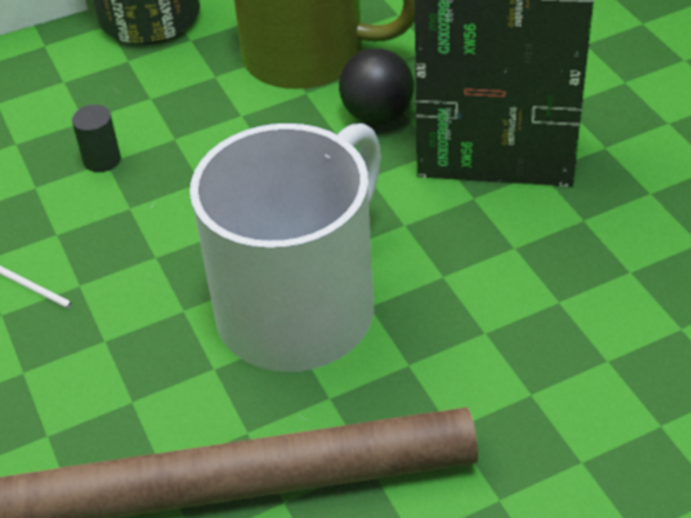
Say which is more distant from the camera: the mug at (310, 7) or the point at (145, 423). Comparing the mug at (310, 7) with the point at (145, 423), the object at greater depth is the mug at (310, 7).
Which would the camera see as farther away: the point at (422, 2) or the point at (253, 112)? Of the two, the point at (422, 2) and the point at (253, 112), the farther is the point at (253, 112).
Need depth of the cap at (96, 138) from the camera. Report lengths in cm. The distance between the lens and the cap at (96, 138) is 67.5 centimeters.
Please tell me the depth of the point at (532, 270) as seen from the camera. Report lengths in cm. The camera is separated from the point at (532, 270) by 62.7 centimeters.
What distance is the point at (205, 372) from the camera at in cm? In this image, the depth of the point at (205, 372) is roughly 59.3 centimeters.
Estimate how far from the lens the point at (206, 502) is. Report lengths in cm. Seen from the camera, the point at (206, 502) lies at a depth of 53.1 centimeters.
